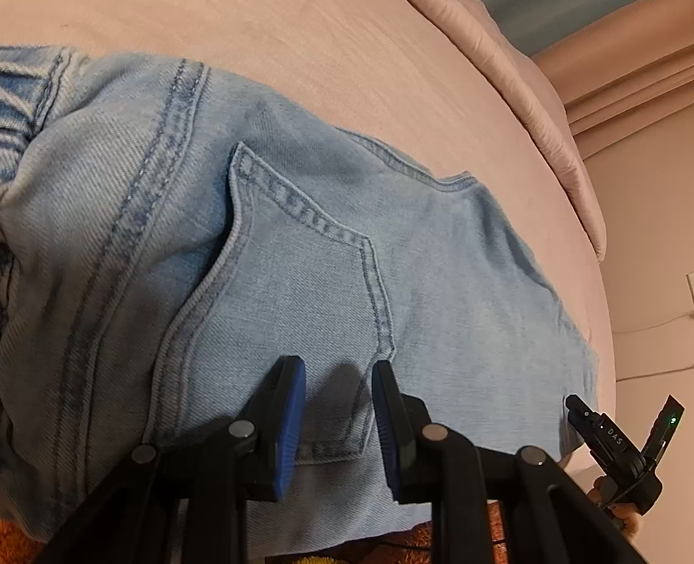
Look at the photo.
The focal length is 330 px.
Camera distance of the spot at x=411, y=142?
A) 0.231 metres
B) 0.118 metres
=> A)
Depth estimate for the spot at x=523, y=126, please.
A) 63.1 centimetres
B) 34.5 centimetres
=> A)
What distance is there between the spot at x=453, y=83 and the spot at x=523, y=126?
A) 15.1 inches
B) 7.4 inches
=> A)
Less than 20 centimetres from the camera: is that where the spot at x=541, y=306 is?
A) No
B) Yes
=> A)
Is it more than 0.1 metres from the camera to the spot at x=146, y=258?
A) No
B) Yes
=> A)
